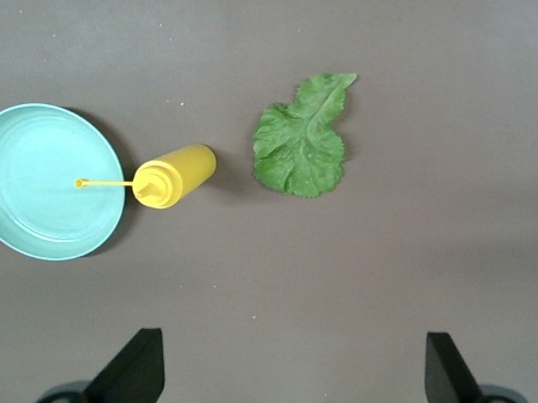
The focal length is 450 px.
Which side of the leaf, right or left as the camera sees it, would you poke so that it slides farther from the bottle located at (176, 175)?
A: right
B: left
B: left
Which direction, right or left, in the image should the leaf be carried to place it onto the bottle located at (176, 175)?
A: left
B: right
A: left
